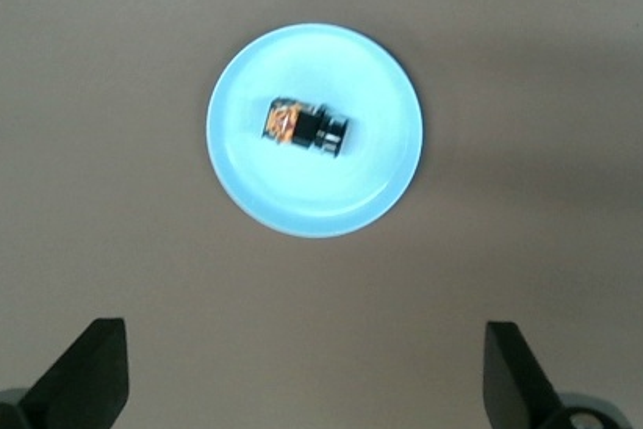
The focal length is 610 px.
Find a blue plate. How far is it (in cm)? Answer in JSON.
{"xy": [299, 190], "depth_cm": 54.4}
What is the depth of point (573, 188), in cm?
53.0
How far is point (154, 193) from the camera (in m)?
0.56
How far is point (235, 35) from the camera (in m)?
0.53
